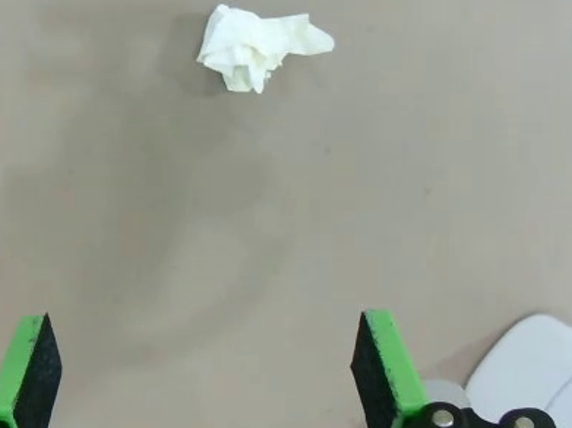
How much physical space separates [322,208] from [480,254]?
15.2cm

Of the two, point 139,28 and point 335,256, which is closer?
point 139,28

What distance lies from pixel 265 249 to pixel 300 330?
0.231 feet

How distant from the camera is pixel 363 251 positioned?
380 mm

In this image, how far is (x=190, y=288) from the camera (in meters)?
0.345

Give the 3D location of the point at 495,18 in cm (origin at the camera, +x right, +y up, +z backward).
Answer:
(16.6, 14.7, -37.2)

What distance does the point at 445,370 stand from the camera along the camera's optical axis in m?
0.438

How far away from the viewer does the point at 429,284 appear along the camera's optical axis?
40.7 centimetres

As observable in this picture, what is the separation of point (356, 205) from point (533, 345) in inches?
8.31

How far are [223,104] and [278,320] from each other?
155 millimetres

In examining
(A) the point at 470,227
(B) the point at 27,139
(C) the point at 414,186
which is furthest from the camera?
(A) the point at 470,227

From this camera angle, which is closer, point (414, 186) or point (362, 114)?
point (362, 114)

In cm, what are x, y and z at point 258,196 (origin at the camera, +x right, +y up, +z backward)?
(-1.8, 1.1, -34.4)

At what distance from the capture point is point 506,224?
42.1 cm

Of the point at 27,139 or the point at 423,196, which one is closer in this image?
the point at 27,139

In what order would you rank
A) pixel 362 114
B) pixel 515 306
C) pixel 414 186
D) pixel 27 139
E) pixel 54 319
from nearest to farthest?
pixel 27 139
pixel 54 319
pixel 362 114
pixel 414 186
pixel 515 306

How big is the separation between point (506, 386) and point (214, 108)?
326 mm

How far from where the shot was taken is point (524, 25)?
0.383 metres

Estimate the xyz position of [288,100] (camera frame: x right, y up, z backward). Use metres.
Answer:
(0.003, 0.072, -0.335)

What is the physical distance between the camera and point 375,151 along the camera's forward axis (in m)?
0.364

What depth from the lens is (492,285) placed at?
0.431 meters

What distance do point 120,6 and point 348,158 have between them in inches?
7.01

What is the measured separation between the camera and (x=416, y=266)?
39.9 cm
